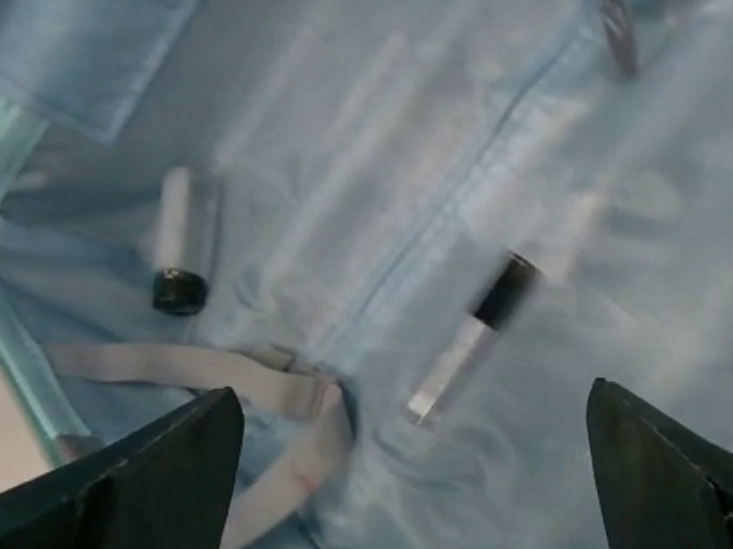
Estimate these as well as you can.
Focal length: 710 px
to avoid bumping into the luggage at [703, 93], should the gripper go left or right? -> left
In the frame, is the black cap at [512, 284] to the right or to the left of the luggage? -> left
